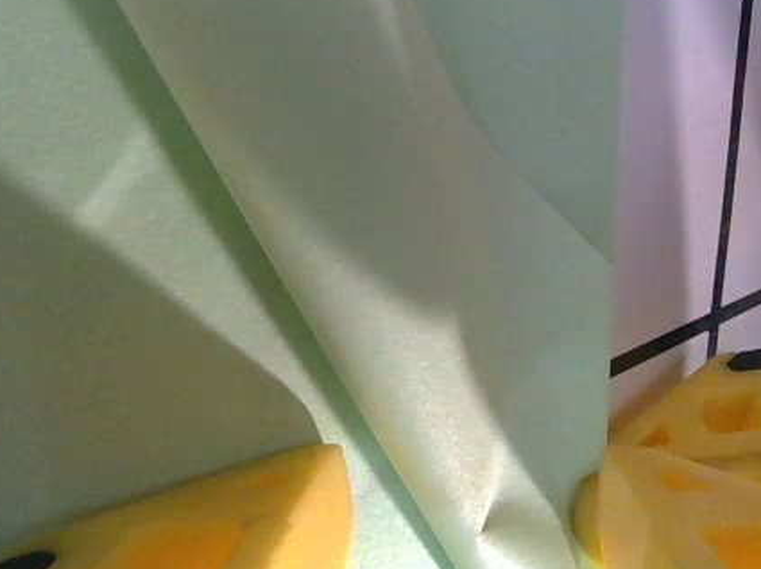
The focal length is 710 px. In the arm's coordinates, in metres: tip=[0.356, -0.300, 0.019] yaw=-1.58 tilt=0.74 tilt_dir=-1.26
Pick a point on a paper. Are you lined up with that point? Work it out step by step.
Paper: at (453, 301)
Where the gripper would land if it went straight down: (433, 455)
Offset right in the picture ≈ 0.005 m
Offset up in the picture ≈ 0.021 m
Picture right, in the arm's axes = (cos(yaw), sin(yaw)) = (cos(-1.58), sin(-1.58)) = (-0.009, -1.000)
Picture up, in the arm's axes = (-sin(yaw), cos(yaw)) = (1.000, -0.009)
Move = offset right × picture right + offset up × picture up = 0.005 × (-0.009, -1.000) + 0.021 × (1.000, -0.009) = (0.021, -0.005) m
Target = tip + move = (0.356, -0.300) + (0.021, -0.005) = (0.377, -0.305) m
Length of the move = √(0.021² + (-0.005)²) = 0.022 m
Lined up (within 0.02 m)? 0.022 ≥ 0.02, so no
